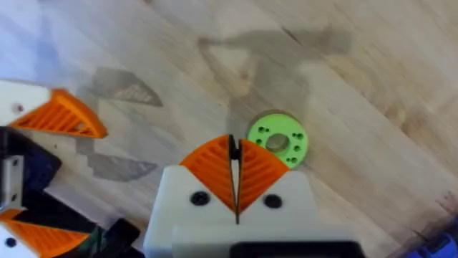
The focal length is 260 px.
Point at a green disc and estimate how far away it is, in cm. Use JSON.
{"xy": [278, 140], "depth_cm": 40.5}
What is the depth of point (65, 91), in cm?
23.6
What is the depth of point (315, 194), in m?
0.441
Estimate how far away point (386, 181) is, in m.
0.431
